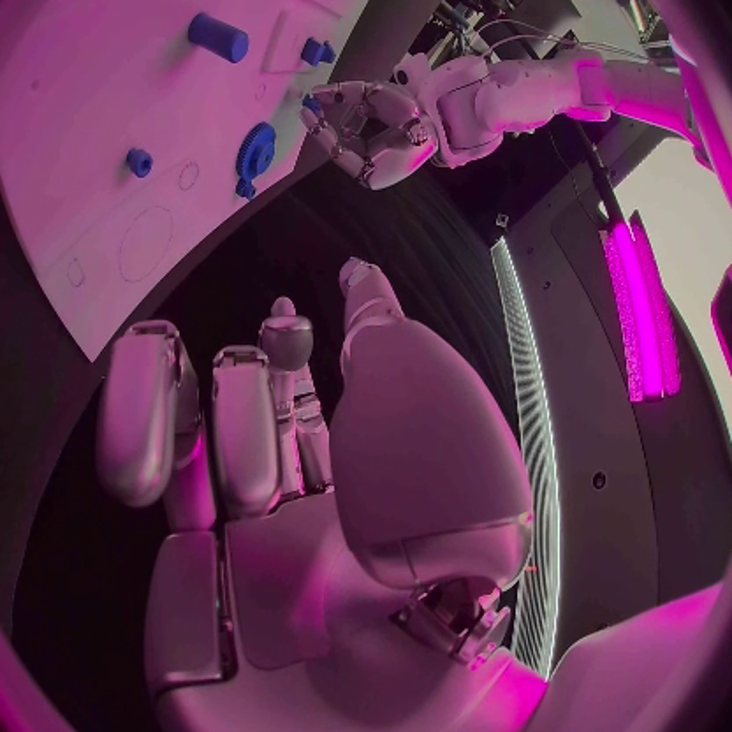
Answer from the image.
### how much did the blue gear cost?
can't tell from the photo

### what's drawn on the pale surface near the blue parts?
thin outlines of rounded shapes

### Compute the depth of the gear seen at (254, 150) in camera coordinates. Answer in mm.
198 mm.

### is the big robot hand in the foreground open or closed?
open, with nothing in it

